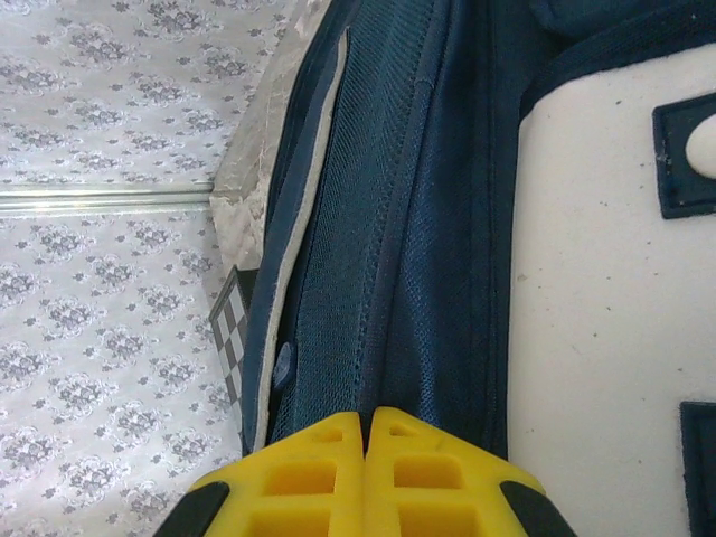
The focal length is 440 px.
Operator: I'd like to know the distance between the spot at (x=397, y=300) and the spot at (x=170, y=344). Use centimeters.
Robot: 67.8 cm
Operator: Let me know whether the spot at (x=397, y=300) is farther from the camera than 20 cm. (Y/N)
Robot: N
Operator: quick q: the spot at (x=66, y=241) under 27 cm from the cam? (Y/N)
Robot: N
